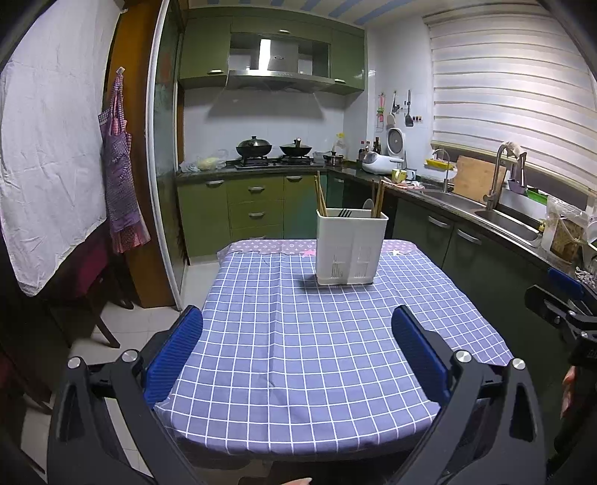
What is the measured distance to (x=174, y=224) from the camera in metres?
1.560

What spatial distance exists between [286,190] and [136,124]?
1.299 m

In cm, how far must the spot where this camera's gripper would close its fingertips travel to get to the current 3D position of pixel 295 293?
35.5

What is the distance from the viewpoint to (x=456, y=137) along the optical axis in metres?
1.250

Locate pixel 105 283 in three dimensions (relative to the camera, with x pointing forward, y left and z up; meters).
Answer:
(1.073, 1.210, -0.246)

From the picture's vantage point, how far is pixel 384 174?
167.3 centimetres

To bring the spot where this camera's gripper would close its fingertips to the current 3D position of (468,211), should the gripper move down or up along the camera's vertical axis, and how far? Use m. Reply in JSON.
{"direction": "up", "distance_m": 0.197}

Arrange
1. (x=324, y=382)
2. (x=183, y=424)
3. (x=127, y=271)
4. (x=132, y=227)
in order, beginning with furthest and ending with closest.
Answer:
(x=127, y=271), (x=132, y=227), (x=324, y=382), (x=183, y=424)

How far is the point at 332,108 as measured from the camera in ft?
7.352

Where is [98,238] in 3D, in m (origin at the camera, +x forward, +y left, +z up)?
(0.958, 1.135, 0.037)

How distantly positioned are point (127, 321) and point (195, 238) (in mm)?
906

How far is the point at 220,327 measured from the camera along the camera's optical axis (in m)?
0.377

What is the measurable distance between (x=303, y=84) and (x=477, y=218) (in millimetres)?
1876

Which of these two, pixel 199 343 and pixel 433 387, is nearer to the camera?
pixel 433 387

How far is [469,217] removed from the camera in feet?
2.588

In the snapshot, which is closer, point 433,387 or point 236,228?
point 433,387

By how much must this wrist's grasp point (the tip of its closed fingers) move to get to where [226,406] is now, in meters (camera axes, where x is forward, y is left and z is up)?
(0.108, 0.092, -0.180)

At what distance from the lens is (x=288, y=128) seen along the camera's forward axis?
219.6 cm

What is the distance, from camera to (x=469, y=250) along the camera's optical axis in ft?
2.585

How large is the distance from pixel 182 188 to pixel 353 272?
1591 mm

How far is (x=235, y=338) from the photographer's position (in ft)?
1.172

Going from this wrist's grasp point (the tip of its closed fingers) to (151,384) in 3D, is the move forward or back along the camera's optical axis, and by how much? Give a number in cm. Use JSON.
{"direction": "back", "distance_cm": 7.2}

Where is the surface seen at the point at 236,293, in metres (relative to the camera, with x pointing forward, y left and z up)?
(0.473, 0.127, -0.104)

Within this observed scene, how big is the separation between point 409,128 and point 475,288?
146.0cm

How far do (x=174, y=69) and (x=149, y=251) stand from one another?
1472 millimetres

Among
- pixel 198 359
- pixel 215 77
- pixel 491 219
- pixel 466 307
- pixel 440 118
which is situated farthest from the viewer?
pixel 215 77
